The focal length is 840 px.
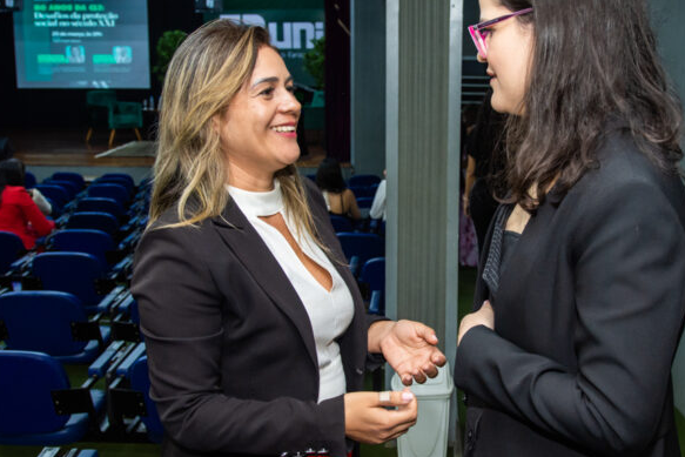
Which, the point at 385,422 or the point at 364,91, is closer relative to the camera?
the point at 385,422

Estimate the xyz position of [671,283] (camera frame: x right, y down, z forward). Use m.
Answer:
(0.36, 0.06, 0.90)

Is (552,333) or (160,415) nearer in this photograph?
(552,333)

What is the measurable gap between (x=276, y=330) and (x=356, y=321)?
10.5 inches

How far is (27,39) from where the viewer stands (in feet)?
53.4

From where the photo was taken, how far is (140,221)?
267 inches

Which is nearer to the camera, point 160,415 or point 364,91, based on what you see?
point 160,415

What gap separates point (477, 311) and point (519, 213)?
0.16 meters

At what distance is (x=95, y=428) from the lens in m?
3.34

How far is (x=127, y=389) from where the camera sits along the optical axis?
10.5ft

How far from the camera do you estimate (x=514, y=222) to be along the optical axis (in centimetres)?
113

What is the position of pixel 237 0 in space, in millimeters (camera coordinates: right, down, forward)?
(-1922, -4251, 16306)

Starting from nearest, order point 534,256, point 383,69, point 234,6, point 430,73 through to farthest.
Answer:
point 534,256 → point 430,73 → point 383,69 → point 234,6

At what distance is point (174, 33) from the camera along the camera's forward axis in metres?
16.1

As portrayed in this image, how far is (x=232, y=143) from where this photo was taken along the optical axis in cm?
157

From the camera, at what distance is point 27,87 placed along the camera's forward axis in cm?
1702

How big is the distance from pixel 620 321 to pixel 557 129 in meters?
0.25

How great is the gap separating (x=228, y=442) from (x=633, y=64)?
32.8 inches

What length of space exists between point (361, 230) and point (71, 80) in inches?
431

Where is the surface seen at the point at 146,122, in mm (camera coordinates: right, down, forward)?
(-3660, -1976, 16482)

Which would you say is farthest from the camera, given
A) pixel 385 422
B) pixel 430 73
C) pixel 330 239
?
pixel 430 73

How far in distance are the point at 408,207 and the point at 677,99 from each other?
267 centimetres

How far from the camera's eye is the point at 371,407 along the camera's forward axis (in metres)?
1.35
